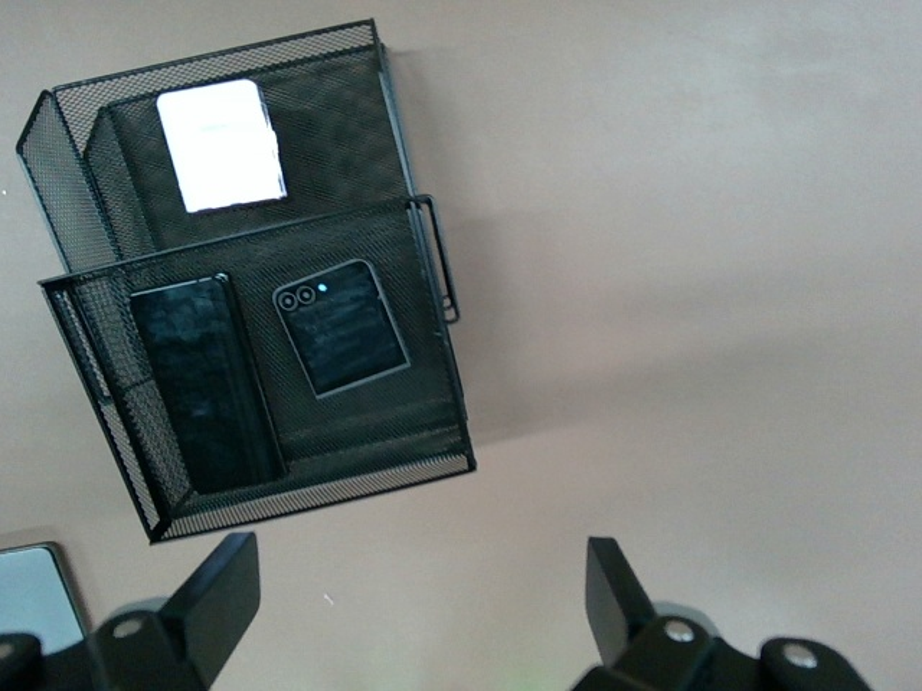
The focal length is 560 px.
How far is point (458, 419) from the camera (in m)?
0.417
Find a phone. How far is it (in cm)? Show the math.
Position in the image: (334, 310)
Endpoints: (318, 272), (363, 383)
Span in the image = sqrt((363 - 318)**2 + (383 - 272)**2) = 120 px
Physical span ~ 10.7 cm
Depth = focal length * physical span / span in the image = 560 * 10.7 / 120 = 49.9 cm
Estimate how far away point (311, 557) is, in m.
0.582
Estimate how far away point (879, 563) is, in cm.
62.5
